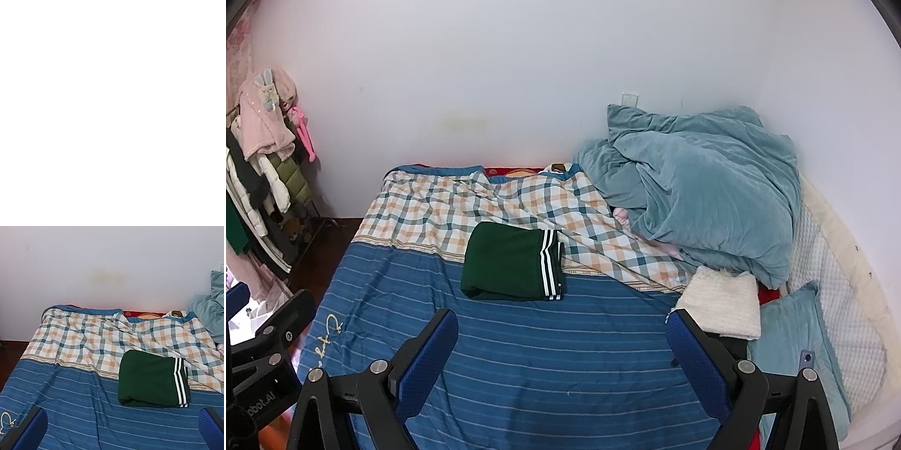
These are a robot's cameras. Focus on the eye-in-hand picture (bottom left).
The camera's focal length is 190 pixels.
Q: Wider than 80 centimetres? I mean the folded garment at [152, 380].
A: No
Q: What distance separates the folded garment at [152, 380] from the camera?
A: 81 centimetres
